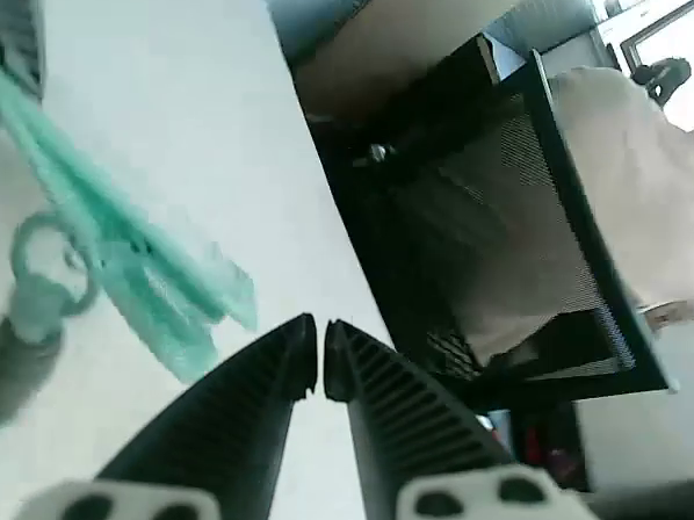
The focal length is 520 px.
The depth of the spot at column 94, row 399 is 30.7 centimeters.
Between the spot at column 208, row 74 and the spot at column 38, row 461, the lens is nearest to the spot at column 38, row 461.
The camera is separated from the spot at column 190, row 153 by 41.2 centimeters.
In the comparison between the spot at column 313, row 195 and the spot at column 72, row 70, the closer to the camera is the spot at column 72, row 70.
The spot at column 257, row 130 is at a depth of 47.9 centimeters.
